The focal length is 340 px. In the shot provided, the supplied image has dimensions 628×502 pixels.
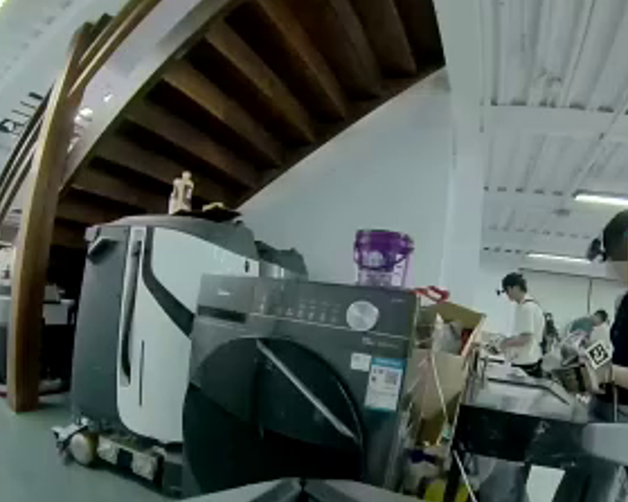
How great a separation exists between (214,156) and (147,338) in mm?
1399

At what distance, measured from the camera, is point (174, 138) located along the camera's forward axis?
6.049 ft

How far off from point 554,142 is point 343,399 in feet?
11.312

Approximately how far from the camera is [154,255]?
115.7 cm

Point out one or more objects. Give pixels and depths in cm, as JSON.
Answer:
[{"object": "washing machine", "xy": [289, 388], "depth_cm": 66.9}]

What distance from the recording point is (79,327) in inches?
47.18

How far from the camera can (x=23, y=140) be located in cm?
195.5

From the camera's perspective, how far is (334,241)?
2.281 m

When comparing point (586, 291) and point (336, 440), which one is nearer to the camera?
point (336, 440)

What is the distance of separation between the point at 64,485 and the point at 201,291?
99.5 cm

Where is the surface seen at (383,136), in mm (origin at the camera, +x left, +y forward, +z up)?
(-474, 2319, 793)

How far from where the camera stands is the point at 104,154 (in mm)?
1667

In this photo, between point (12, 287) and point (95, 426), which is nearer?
point (95, 426)

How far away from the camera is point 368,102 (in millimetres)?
2340

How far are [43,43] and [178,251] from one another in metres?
2.327

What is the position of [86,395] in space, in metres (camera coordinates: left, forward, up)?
(0.925, 1.121, -0.551)

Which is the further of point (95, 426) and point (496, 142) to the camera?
point (496, 142)

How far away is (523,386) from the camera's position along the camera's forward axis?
128.5 centimetres
